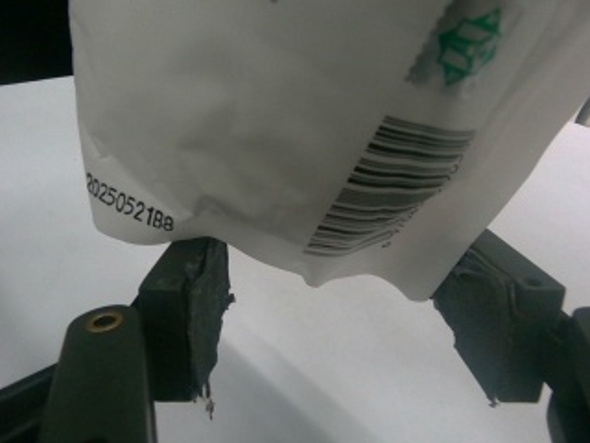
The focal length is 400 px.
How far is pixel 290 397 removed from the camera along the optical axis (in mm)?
134

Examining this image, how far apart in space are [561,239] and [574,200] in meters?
0.054

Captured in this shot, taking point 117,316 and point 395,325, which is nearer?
point 117,316

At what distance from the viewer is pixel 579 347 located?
0.201ft

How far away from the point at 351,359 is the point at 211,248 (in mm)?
87

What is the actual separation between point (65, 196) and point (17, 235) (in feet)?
0.106

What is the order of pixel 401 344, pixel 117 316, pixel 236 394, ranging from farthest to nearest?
1. pixel 401 344
2. pixel 236 394
3. pixel 117 316

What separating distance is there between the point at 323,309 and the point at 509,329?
3.97 inches

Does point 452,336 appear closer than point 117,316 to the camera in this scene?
No

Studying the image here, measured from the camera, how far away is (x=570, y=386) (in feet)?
0.208

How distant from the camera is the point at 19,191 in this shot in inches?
7.99

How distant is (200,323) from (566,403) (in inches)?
2.52

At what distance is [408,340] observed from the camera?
0.158 metres

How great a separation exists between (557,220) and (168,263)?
0.243m

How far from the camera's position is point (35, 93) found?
29.2 centimetres

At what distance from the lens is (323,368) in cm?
14.4

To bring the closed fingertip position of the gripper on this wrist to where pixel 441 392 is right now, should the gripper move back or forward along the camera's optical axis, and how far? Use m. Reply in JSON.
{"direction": "forward", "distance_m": 0.030}

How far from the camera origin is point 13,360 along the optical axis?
0.133 metres

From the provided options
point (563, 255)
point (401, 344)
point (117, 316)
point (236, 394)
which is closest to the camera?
point (117, 316)

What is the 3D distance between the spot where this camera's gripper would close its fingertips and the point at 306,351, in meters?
0.056

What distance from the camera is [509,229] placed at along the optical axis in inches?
8.88

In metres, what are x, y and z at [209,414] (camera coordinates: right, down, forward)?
(-0.027, 0.061, 0.126)

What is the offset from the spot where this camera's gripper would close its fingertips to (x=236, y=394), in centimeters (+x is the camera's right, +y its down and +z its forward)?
(-2.8, 5.1, 2.1)

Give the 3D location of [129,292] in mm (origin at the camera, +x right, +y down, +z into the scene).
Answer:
(-66, 29, 161)

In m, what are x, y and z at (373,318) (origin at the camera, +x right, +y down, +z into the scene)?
(0.032, 0.040, 0.165)

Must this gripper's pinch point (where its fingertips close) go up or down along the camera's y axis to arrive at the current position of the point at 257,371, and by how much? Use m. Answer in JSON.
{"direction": "down", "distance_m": 0.046}

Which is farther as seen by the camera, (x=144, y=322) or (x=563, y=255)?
(x=563, y=255)
